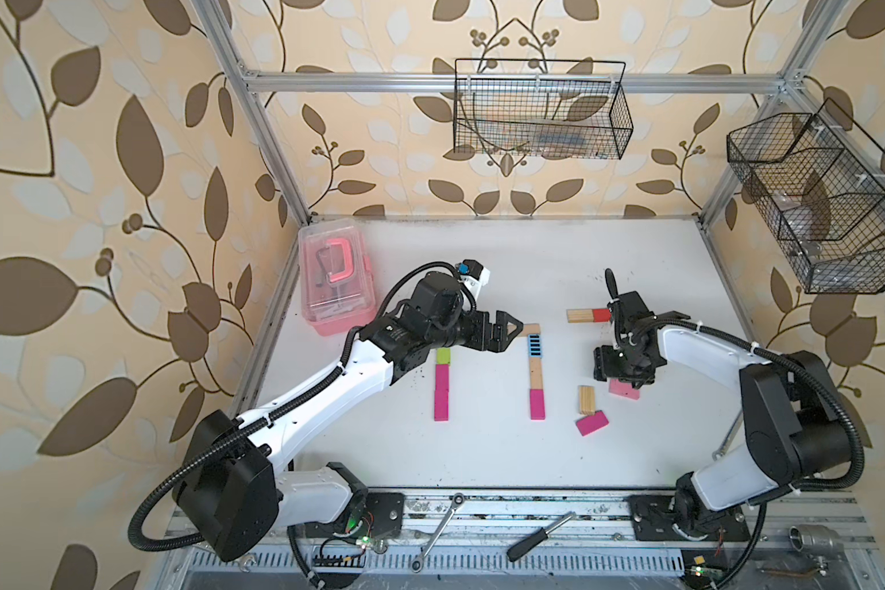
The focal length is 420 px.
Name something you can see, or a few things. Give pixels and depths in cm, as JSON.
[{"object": "natural wood block upright", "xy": [535, 363], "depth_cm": 93.5}, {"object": "blue striped block", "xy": [536, 344], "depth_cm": 95.6}, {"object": "silver wrench on rail", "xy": [416, 564], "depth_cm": 70.2}, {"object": "metal pipe fitting", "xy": [810, 539], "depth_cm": 69.4}, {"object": "black handled screwdriver", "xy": [528, 542], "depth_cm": 72.2}, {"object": "pink plastic storage box", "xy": [337, 289], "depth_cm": 96.9}]
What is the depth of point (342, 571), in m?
0.713
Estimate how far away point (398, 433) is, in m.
1.110
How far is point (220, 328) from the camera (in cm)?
88.7
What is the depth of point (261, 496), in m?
0.413
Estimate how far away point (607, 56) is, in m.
0.906
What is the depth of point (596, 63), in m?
0.918
